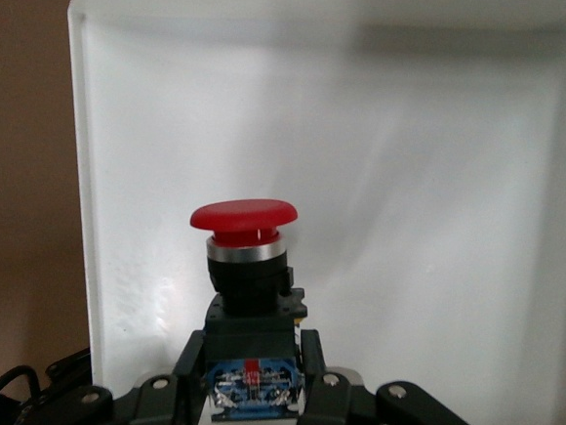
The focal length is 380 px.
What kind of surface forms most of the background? A white, glossy, tray-like surface
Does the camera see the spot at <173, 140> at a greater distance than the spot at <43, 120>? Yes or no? No
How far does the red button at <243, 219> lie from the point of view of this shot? 13.3 cm
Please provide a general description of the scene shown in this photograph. A red mushroom-shaped push button with a silver collar and a black body is seen at the lower centre, with black gripper parts around its base. Behind it is a white, glossy surface with a raised rim, resembling a tray or shallow box. A brown surface is visible along the left side.
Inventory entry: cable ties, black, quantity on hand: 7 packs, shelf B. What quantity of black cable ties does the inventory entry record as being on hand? 7 packs
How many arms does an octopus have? An octopus has eight arms.
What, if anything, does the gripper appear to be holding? A red mushroom-shaped push button assembly
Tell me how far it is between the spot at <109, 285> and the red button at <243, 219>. 13.4 cm
